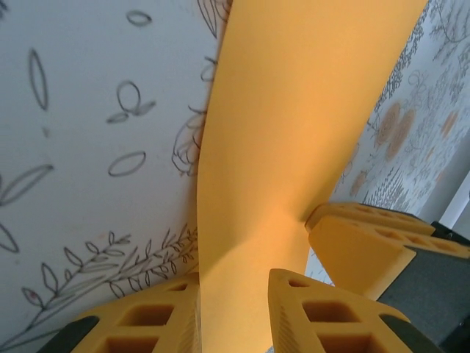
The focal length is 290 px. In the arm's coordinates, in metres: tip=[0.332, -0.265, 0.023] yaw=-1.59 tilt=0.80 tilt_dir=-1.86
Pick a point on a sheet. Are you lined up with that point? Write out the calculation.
Sheet: at (294, 125)
Spot straight below the gripper: (217, 266)
Gap right in the image ≈ 0.038 m
Gap up in the image ≈ 0.040 m
Image right, in the arm's axes = (cos(yaw), sin(yaw)) = (cos(-1.59), sin(-1.59)) = (-0.019, -1.000)
Image up, in the arm's axes = (-sin(yaw), cos(yaw)) = (1.000, -0.019)
Move = gap right * image right + gap up * image up = 0.038 * (-0.019, -1.000) + 0.040 * (1.000, -0.019) = (0.039, -0.039) m
New position = tip + move = (0.332, -0.265) + (0.039, -0.039) = (0.371, -0.304) m
Distance to move = sqrt(0.039^2 + (-0.039)^2) = 0.055 m
Lined up (within 0.02 m)? 0.055 >= 0.02, so no
